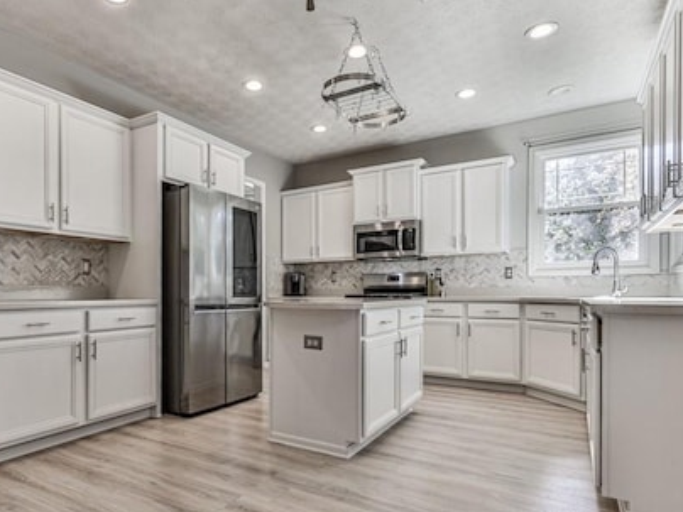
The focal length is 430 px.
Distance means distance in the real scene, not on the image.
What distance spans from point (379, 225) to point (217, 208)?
6.44 ft

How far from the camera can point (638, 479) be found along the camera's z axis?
165cm

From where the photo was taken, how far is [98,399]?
9.59 ft

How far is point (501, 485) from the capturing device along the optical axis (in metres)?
2.07

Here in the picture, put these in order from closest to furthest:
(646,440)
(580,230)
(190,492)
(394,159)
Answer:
(646,440) < (190,492) < (580,230) < (394,159)

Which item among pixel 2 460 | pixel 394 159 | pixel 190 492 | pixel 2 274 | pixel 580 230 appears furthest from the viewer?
pixel 394 159

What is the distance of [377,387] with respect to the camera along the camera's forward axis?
260 cm

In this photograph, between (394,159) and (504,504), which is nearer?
(504,504)

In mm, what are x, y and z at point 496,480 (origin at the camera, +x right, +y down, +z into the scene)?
(785, 1132, 2123)

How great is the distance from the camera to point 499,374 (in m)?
3.91

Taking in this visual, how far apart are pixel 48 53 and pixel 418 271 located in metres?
3.94

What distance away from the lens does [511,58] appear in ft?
10.5

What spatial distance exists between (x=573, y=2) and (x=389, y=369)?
254cm

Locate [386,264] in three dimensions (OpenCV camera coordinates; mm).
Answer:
(571, 105, 5253)

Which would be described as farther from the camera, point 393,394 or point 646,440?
point 393,394

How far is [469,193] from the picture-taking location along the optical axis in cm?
448

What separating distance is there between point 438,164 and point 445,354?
2176 mm

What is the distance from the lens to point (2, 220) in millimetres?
2730

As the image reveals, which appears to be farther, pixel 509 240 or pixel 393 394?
pixel 509 240

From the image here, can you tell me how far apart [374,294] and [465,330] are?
1304mm

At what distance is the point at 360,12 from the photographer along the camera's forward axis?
265 centimetres

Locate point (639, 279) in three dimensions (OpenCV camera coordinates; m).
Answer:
(2.78, 0.22, 3.84)

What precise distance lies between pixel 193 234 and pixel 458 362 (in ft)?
8.91
